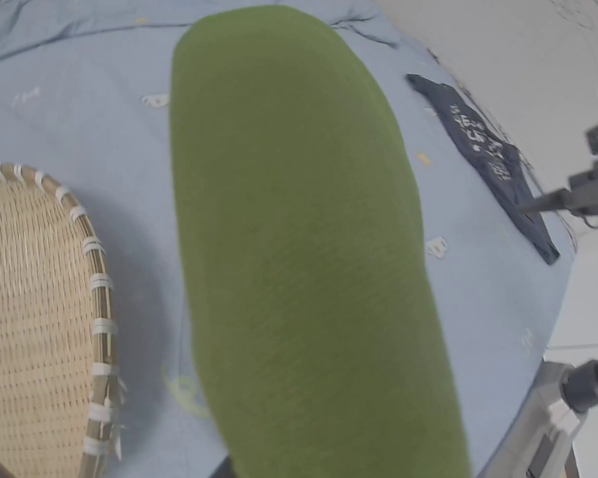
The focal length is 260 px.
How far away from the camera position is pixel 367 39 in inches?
27.62

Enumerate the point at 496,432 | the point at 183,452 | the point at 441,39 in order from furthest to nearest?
the point at 441,39, the point at 496,432, the point at 183,452

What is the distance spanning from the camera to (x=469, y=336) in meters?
0.295

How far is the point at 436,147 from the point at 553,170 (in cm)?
63.9

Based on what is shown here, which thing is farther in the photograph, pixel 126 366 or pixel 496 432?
pixel 496 432

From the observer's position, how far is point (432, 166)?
0.450 metres

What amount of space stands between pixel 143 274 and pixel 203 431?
0.144 metres

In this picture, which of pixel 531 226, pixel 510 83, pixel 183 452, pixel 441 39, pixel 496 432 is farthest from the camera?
pixel 441 39

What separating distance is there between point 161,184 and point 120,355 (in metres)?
0.172

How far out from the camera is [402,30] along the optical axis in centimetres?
97.0

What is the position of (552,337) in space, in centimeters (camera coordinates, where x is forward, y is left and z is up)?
(37.7, -56.4, -22.2)

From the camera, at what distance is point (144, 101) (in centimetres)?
29.9

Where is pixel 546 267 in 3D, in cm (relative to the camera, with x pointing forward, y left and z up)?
(45.6, -61.3, -6.7)

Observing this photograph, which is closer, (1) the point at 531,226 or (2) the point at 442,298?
(2) the point at 442,298

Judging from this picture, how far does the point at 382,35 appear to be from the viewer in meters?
0.710

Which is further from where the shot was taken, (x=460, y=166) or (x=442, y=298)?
(x=460, y=166)

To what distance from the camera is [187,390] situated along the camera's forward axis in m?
0.182

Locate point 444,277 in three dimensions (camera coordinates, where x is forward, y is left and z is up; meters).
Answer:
(0.327, -0.209, -0.055)

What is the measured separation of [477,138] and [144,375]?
0.855 m

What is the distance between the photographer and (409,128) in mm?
485

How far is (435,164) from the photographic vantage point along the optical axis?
45.7 centimetres

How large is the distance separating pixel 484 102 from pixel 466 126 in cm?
41.9

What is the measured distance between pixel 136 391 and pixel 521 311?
22.80 inches
